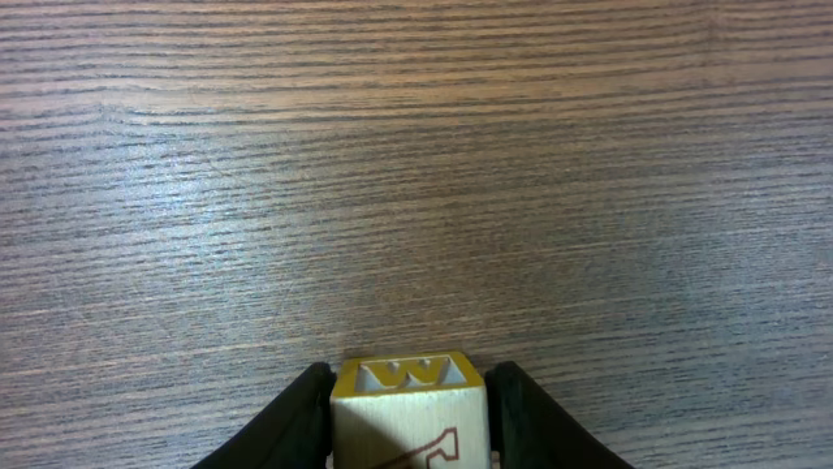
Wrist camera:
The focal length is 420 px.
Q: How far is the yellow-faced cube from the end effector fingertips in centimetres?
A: 1.7cm
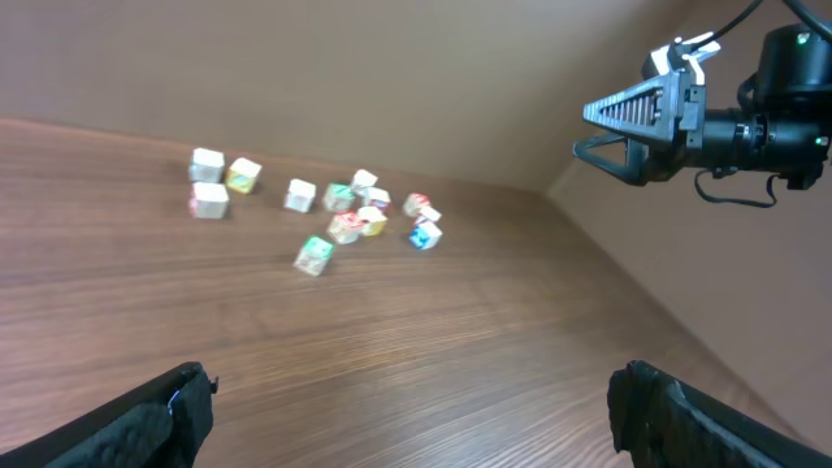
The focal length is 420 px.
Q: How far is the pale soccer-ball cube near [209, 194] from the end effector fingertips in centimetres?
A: 44.3cm
